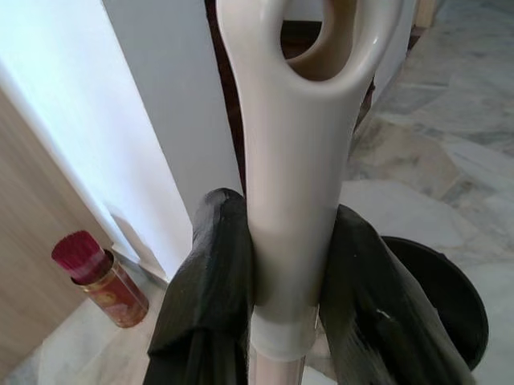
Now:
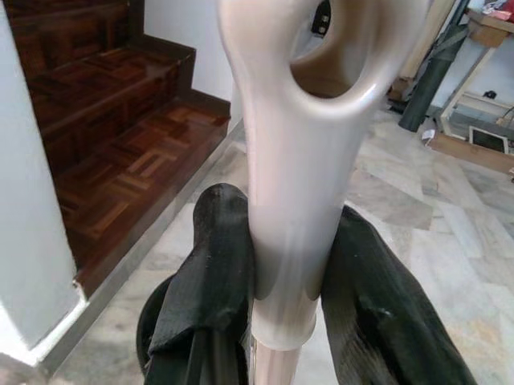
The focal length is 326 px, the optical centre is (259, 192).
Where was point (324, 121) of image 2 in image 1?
moved
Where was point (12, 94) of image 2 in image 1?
[211, 93]
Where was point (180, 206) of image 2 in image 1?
hidden
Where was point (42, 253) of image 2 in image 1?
hidden
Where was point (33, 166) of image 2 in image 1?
[225, 152]
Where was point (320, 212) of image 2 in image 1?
moved
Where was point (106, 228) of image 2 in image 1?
hidden
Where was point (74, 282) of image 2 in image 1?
hidden
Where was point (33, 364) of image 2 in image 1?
hidden
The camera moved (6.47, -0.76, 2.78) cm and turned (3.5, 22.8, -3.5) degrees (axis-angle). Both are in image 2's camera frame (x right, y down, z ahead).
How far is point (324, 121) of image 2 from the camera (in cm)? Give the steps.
In image 1: it moved, so can't triangulate
Depth by eye ≈ 5.6 cm
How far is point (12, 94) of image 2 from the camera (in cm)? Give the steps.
In image 1: (211, 93)
Lens distortion: small
With the camera's turn undone = (211, 93) rotated by (-3.5, -22.8, 3.5) degrees = (71, 94)
Parallax in x = 71 − 12 = 59 px
Pixels from centre = 71 − 259 = -188 px
Depth = (focal length × move right − pixels from centre × move ahead) ÷ parallax = (326 × 6.47 − (-188) × 2.78) ÷ 59 = (2109.22 − (-522.64)) ÷ 59 = 2631.86 ÷ 59 = 44.6 cm
